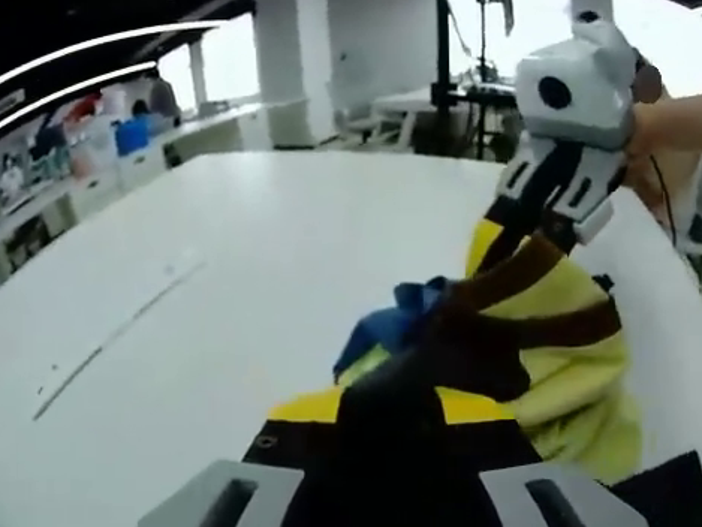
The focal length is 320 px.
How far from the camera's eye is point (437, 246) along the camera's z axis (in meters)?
0.323

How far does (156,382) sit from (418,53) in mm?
4756

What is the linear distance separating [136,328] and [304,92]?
4.002 meters

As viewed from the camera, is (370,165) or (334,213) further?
(370,165)

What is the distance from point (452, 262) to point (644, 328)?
197 millimetres

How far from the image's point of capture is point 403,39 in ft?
12.040

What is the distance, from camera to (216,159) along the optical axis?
33.44 inches

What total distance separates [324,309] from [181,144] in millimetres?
3462

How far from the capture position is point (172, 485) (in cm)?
13.6

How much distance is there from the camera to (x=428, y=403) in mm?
96

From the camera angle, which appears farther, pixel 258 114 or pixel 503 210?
pixel 258 114

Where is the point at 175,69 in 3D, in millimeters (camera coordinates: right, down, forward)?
(-3546, -3673, 4646)

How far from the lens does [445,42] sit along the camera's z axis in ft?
2.047

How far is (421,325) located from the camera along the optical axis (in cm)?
15.6

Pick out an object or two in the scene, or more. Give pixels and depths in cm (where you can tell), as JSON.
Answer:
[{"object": "crumpled garment", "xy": [563, 354], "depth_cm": 12.9}, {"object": "thin pale strip", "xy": [108, 340]}, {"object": "white table", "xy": [196, 249], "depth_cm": 38.2}]

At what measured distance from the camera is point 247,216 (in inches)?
17.67

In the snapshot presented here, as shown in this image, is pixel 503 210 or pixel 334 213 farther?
pixel 334 213

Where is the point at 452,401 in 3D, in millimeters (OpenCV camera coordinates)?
(33, 47, 97)
